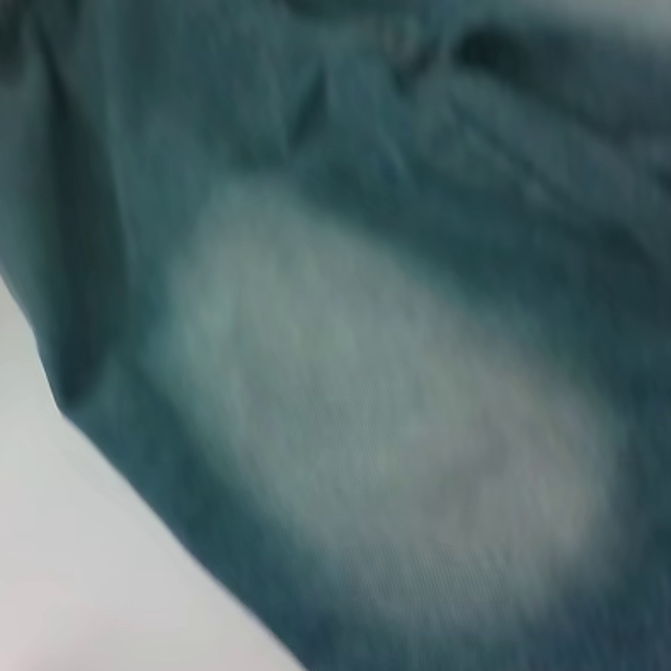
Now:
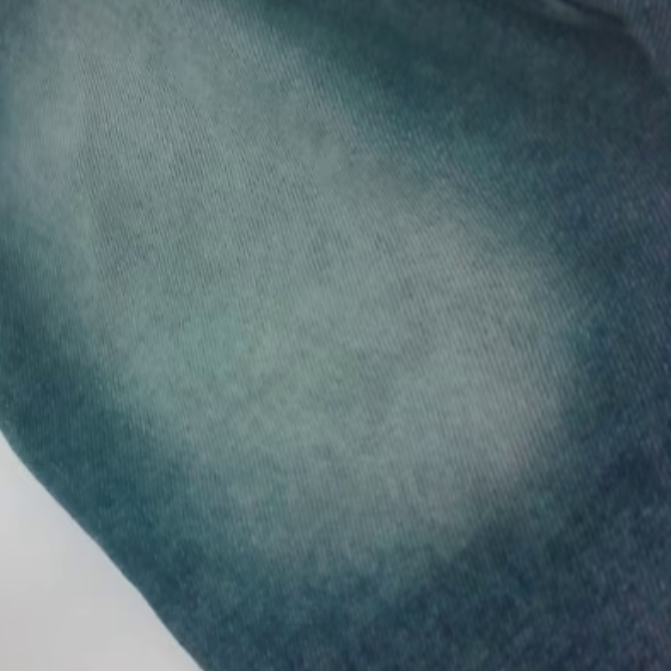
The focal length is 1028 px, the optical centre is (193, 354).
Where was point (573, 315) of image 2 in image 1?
[611, 430]
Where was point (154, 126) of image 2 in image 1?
[287, 311]
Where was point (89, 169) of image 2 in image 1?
[238, 343]
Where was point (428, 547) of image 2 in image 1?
[516, 606]
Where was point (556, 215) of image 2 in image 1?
[593, 360]
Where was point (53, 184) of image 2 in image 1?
[210, 355]
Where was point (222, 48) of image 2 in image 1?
[336, 254]
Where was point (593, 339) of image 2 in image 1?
[628, 446]
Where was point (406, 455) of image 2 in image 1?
[494, 538]
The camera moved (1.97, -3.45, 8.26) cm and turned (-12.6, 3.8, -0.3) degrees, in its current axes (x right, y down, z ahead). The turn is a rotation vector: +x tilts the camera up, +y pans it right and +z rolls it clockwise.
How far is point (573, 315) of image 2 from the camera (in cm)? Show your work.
Match in image 1: (611, 430)
Lens distortion: small
Without the rotation = (611, 430) rotated by (12.6, -3.8, 0.3) degrees = (536, 206)
Shift in y = 206 − 315 = -109 px
Pixels from centre = 206 − 354 = -148 px
Depth = (focal length × move down − pixels from centre × move ahead) / shift = (1028 × (-3.45) − (-148) × 8.26) / (-109) = (-3546.6 − (-1222.48)) / (-109) = -2324.12 / (-109) = 21.3 cm
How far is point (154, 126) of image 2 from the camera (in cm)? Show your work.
Match in image 1: (287, 311)
Lens distortion: small
Without the rotation = (287, 311) rotated by (12.6, -3.8, 0.3) degrees = (221, 80)
Shift in x = 221 − 154 = 67 px
Pixels from centre = 221 − 193 = 28 px
Depth = (focal length × move right − pixels from centre × move ahead) / shift = (1028 × 1.97 − 28 × 8.26) / 67 = (2025.16 − 231.28) / 67 = 1793.88 / 67 = 26.8 cm
